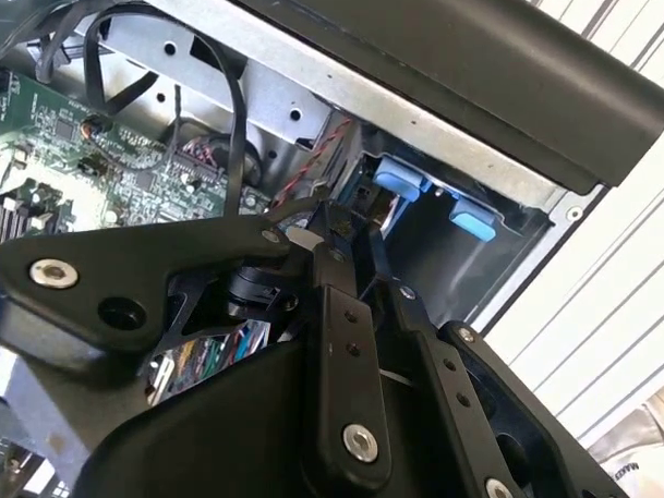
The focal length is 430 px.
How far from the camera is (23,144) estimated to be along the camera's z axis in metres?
0.291

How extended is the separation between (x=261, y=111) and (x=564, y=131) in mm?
127

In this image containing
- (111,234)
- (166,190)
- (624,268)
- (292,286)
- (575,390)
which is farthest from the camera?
(575,390)

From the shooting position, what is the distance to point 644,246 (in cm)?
32.0

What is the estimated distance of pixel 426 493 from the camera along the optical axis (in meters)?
0.069

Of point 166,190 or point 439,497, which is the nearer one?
point 439,497

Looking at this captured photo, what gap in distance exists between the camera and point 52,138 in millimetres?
289

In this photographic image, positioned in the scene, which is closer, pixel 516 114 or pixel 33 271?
pixel 33 271

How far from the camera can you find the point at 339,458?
0.060m

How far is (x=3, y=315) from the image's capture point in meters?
0.061

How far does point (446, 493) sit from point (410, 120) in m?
0.099

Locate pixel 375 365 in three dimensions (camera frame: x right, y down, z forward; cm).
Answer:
(0.8, 2.2, 8.1)

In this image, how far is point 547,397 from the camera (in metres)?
0.392

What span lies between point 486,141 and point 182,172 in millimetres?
222

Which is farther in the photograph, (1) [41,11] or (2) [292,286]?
(1) [41,11]

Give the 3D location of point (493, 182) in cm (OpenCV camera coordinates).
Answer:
(5.1, -2.1, 13.6)

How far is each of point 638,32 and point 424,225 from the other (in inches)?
7.00

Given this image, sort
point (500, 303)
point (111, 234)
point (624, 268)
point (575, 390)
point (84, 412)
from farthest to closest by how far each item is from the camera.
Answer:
point (575, 390) > point (624, 268) > point (500, 303) > point (111, 234) > point (84, 412)

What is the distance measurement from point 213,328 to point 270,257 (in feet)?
0.070

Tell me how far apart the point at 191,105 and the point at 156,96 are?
2.4 cm

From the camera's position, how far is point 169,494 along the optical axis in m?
0.052

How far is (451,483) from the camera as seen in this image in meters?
0.068

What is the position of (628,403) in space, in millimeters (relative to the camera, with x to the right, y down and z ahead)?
(275, 144, 394)
